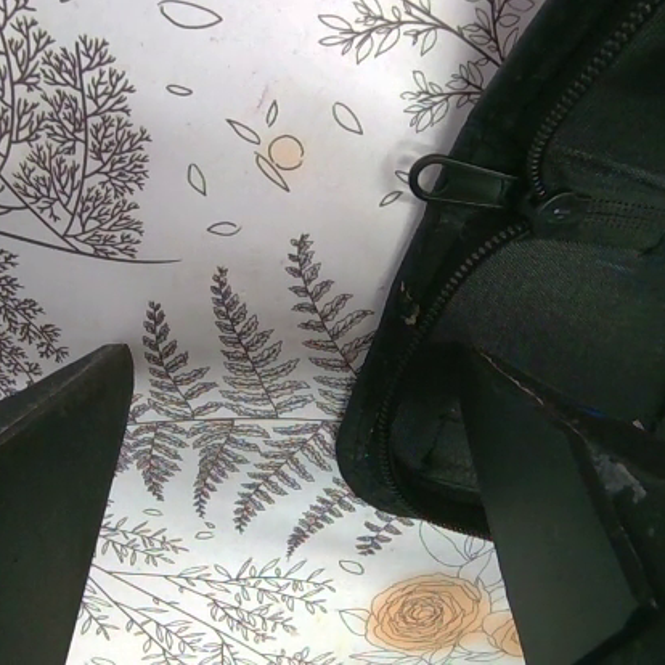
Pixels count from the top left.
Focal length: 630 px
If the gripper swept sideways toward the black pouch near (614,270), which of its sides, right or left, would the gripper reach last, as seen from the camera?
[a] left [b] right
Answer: b
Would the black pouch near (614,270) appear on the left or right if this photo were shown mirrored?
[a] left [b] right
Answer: a
